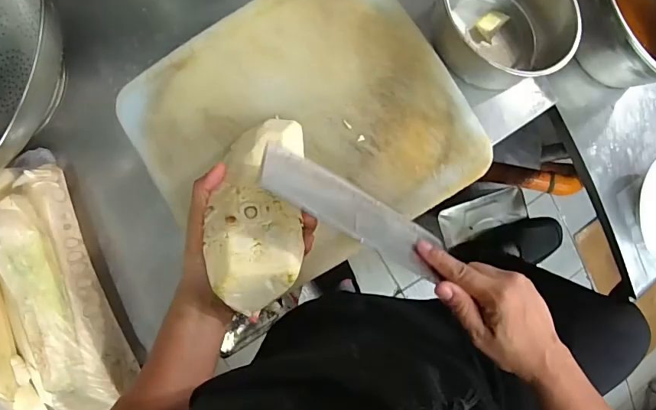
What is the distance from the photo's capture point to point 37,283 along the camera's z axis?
0.47 meters

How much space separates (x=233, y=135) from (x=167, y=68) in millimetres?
126

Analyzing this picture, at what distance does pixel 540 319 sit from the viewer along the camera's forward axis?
1.298ft

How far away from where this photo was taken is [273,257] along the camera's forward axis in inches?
16.04

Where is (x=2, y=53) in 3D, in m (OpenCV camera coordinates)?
(-0.480, -0.244, 0.565)

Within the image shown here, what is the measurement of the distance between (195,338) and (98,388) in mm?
206

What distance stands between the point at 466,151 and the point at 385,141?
0.343ft

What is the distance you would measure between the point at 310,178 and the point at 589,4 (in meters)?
0.49

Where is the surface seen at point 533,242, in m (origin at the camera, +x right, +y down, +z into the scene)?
(0.478, 0.079, 1.013)

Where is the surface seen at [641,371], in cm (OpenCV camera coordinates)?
(126.6, 60.8, 146.9)

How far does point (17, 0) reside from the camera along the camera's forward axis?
525mm

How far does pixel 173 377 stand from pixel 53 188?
316 mm

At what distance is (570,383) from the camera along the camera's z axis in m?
0.37

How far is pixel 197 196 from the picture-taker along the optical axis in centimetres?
44.3

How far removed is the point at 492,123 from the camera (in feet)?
1.99

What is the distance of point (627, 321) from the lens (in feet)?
2.11

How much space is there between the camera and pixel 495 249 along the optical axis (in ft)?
3.32
